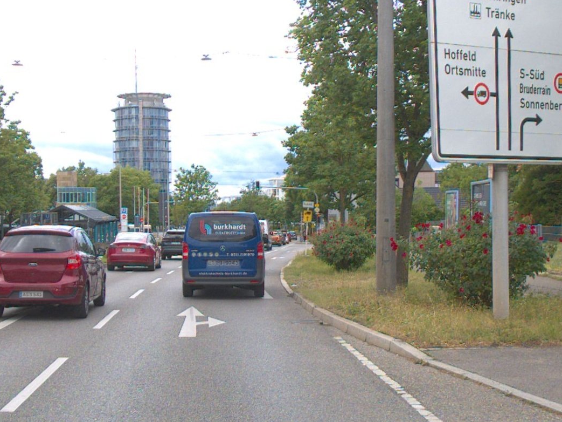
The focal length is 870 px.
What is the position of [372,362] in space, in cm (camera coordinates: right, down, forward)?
(104, 165, 1000)

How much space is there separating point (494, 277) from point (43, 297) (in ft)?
23.6

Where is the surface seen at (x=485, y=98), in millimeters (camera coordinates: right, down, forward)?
(2778, -1458, 12129)

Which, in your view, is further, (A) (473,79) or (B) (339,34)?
(B) (339,34)

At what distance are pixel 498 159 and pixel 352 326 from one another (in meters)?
3.03

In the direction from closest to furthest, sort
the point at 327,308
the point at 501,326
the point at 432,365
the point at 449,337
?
1. the point at 432,365
2. the point at 449,337
3. the point at 501,326
4. the point at 327,308

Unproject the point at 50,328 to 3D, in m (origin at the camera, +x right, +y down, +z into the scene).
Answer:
(-3.48, 1.69, 12.89)

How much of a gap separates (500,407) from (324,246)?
20.8m

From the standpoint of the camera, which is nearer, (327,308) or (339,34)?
(327,308)

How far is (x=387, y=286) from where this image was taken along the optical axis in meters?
16.5

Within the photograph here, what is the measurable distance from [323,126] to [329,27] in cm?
1239

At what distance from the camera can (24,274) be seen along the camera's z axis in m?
13.7

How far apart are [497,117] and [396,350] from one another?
3649mm

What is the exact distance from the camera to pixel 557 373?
881 cm

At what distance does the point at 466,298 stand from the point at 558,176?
186 ft

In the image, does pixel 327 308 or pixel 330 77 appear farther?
pixel 330 77

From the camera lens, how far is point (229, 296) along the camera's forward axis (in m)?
19.8

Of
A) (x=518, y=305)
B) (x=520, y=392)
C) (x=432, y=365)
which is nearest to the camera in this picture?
(x=520, y=392)

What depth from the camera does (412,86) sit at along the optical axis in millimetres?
16380

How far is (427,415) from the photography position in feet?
24.2

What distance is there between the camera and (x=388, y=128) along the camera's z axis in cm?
1665

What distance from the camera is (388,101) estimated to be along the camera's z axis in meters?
16.6

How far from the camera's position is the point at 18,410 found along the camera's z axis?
7150 millimetres
